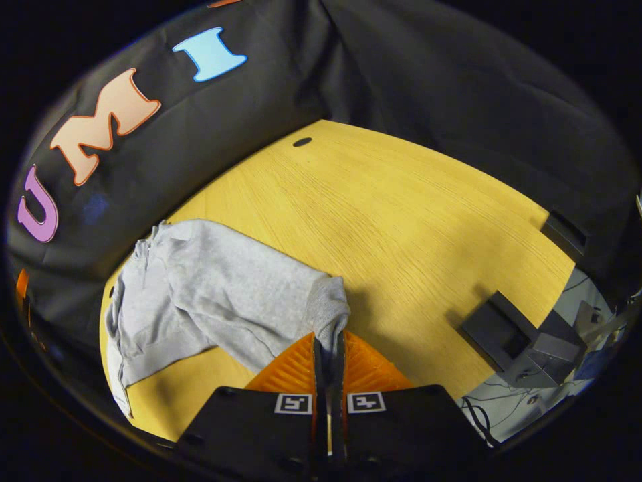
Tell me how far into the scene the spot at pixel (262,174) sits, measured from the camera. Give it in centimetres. About 50.3 cm from the camera.
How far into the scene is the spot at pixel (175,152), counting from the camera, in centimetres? Roughly 48.7 cm.
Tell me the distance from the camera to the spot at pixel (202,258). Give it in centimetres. It's about 33.1 cm away.
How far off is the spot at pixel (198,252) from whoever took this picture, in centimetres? About 34.2 cm from the camera.
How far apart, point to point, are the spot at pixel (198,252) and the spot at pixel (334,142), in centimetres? Estimated: 41.2 cm.
